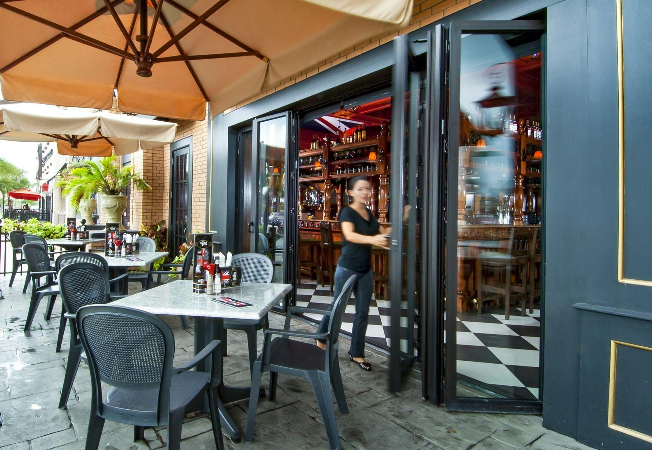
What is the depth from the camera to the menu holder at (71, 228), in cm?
638.3
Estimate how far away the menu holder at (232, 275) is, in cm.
285.5
